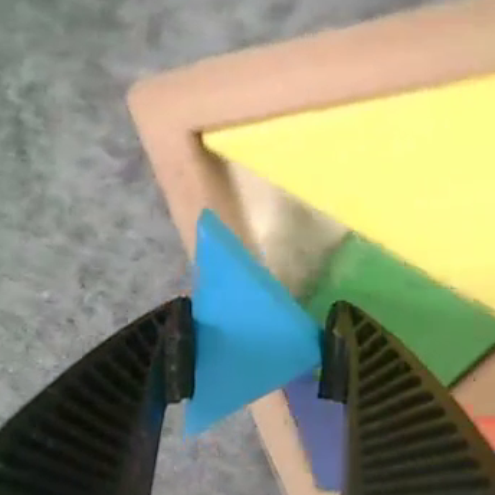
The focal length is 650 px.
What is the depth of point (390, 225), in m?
0.124
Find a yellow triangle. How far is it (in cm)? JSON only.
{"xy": [474, 177], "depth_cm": 11.6}
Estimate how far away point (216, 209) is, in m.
0.132
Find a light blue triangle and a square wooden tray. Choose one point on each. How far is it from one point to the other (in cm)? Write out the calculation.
Light blue triangle: at (246, 338), depth ≈ 12.8 cm
Square wooden tray: at (216, 91), depth ≈ 11.9 cm
Offset across the image ≈ 4.7 cm
Depth offset = 12.8 - 11.9 = 0.9 cm
Distance = sqrt(offset across the image^2 + depth offset^2) = sqrt(4.7^2 + 0.9^2) = 4.8 cm
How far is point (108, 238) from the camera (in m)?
0.152
